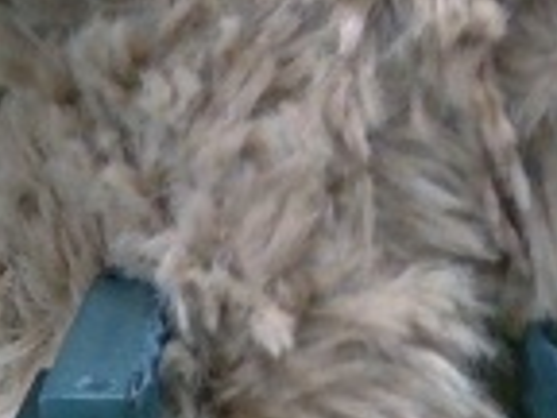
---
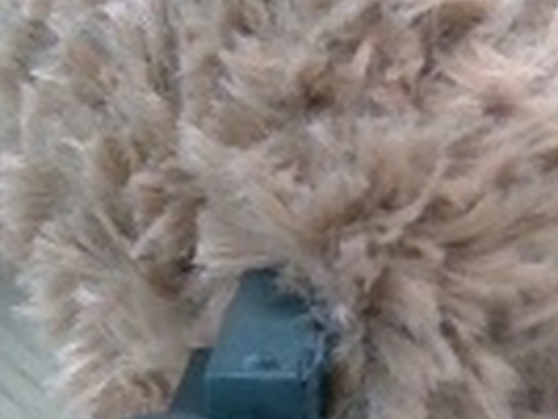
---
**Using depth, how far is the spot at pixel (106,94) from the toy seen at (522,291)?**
5.5 cm

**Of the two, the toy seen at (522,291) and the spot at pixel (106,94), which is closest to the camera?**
the toy seen at (522,291)

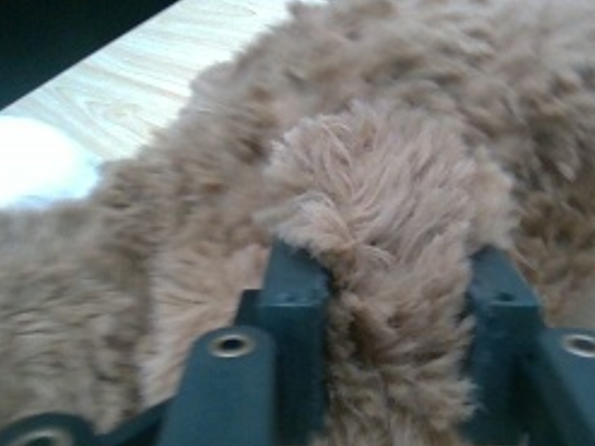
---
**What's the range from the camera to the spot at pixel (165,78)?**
46.0 cm

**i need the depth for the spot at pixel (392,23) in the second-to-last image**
8.7 cm

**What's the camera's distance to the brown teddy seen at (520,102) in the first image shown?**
7.8 cm

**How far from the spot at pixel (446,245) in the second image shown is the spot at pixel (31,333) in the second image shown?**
16.0 cm

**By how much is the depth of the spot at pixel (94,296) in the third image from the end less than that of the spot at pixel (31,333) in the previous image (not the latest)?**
13.1 cm

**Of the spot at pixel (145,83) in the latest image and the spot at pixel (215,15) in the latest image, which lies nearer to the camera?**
the spot at pixel (145,83) in the latest image

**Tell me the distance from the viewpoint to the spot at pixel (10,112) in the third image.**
52.4 cm

